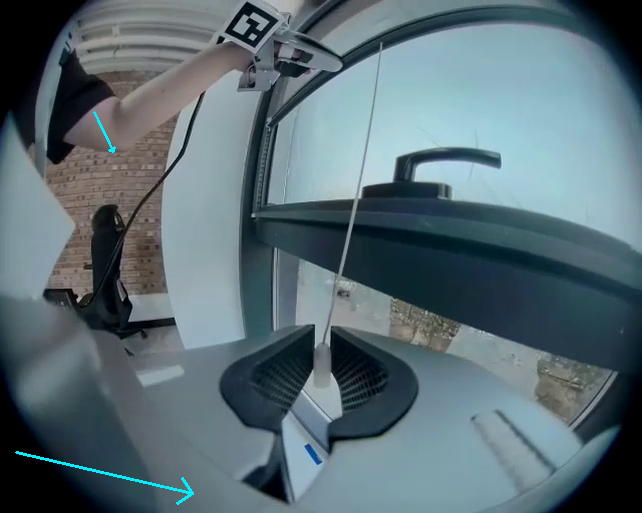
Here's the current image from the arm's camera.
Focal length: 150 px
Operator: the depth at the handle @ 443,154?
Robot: 5.0 inches
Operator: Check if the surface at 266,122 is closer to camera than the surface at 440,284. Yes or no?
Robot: No
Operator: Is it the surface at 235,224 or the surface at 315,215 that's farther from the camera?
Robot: The surface at 235,224
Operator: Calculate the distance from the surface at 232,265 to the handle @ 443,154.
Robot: 22.7 inches
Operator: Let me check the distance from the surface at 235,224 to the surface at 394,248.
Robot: 18.4 inches
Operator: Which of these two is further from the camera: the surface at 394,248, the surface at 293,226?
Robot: The surface at 293,226
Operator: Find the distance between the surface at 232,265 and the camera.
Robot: 18.0 inches
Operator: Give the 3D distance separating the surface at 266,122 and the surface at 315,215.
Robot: 16.0 inches
